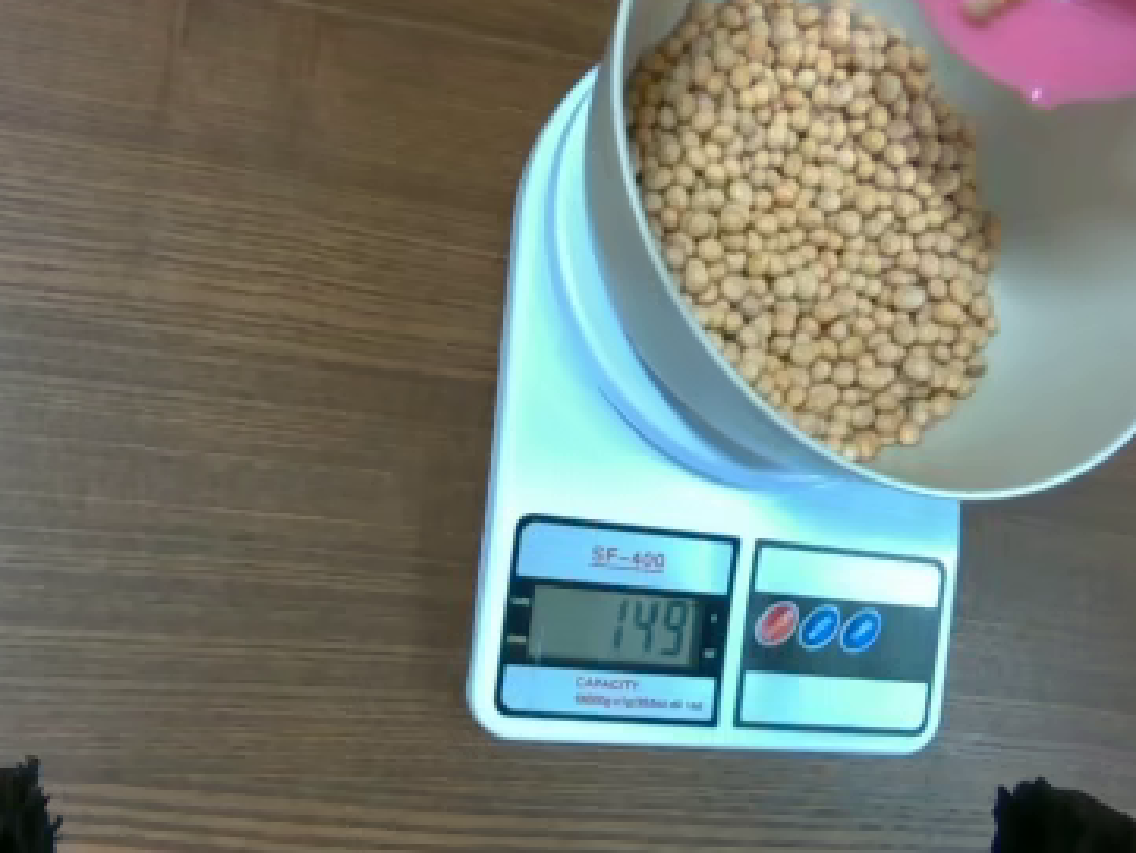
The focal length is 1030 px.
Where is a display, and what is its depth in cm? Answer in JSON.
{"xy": [605, 627], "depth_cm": 28.6}
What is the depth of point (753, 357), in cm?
26.1
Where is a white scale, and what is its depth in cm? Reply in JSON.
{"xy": [712, 590], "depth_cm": 29.6}
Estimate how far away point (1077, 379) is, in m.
0.269
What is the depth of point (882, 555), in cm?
31.3
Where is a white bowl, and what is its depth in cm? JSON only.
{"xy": [1096, 168], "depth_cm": 28.4}
